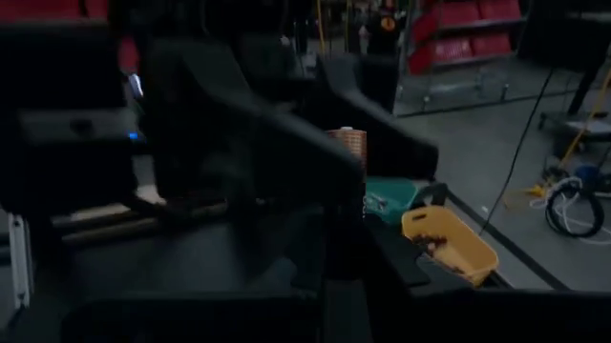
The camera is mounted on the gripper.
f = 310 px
<question>Pixel (441, 212) — depth in millimetres?</question>
<answer>approx. 590 mm</answer>
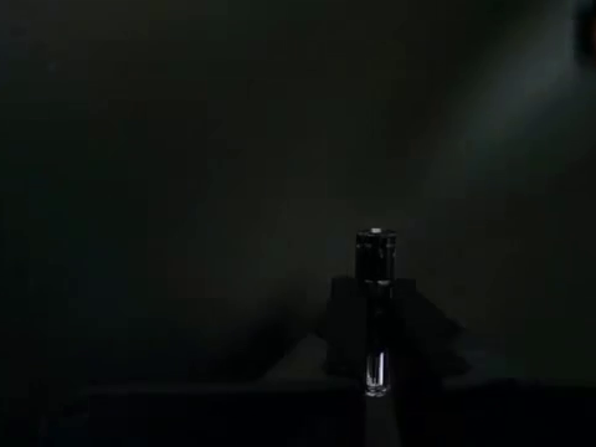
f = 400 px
<question>Pixel (353, 302) — depth in millimetres?</question>
<answer>approx. 87 mm</answer>
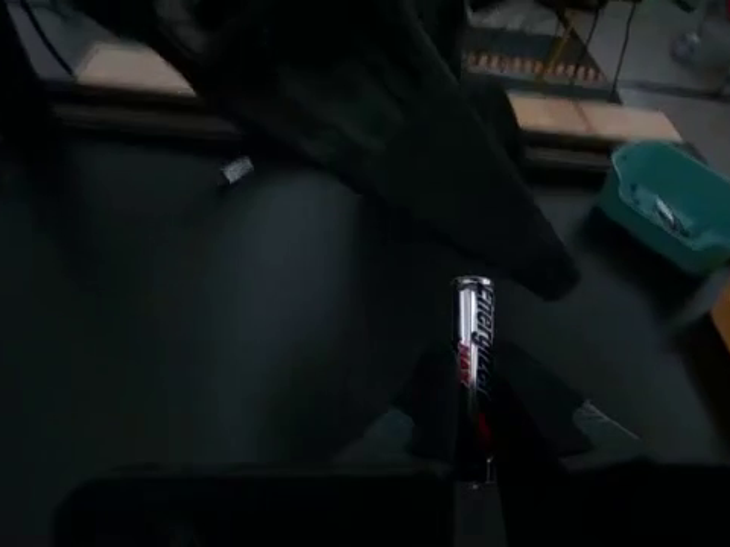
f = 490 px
<question>Pixel (377, 56) — depth in millimetres?</question>
<answer>approx. 108 mm</answer>
